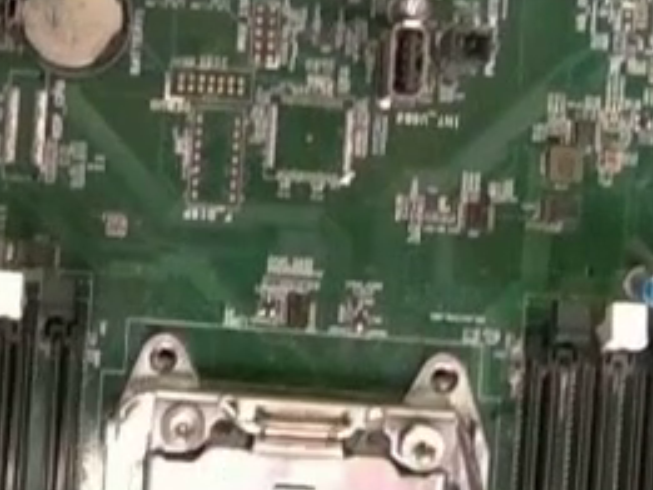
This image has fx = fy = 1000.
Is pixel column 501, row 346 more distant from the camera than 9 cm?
Yes
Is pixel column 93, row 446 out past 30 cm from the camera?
No
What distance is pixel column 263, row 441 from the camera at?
19.5 cm
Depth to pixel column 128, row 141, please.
19.6 cm
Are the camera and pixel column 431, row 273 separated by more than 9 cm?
Yes
